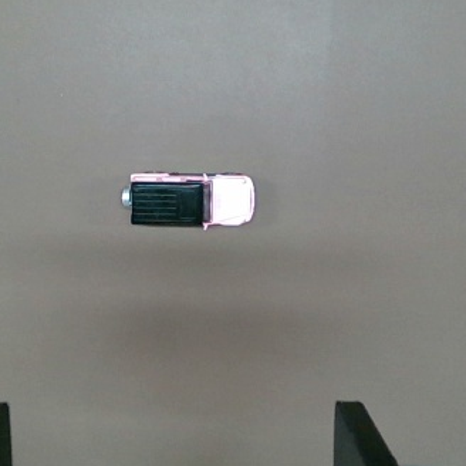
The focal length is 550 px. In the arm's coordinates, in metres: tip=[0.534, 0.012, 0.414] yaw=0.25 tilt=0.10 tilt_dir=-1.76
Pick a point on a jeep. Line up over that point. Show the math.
Jeep: pixel (191, 201)
Spot straight below the gripper: (215, 198)
Error right in the image ~ -0.023 m
Error up in the image ~ 0.001 m
Image right, in the arm's axes = (cos(yaw), sin(yaw)) = (cos(0.25), sin(0.25)) = (0.969, 0.247)
Image up, in the arm's axes = (-sin(yaw), cos(yaw)) = (-0.247, 0.969)
Move = error right * image right + error up * image up = -0.023 * (0.969, 0.247) + 0.001 * (-0.247, 0.969) = (-0.023, -0.005) m
New position = tip + move = (0.534, 0.012) + (-0.023, -0.005) = (0.511, 0.007) m
Distance to move = sqrt((-0.023)**2 + (-0.005)**2) = 0.024 m
Already lined up (within 0.02 m)? 0.024 >= 0.02, so no
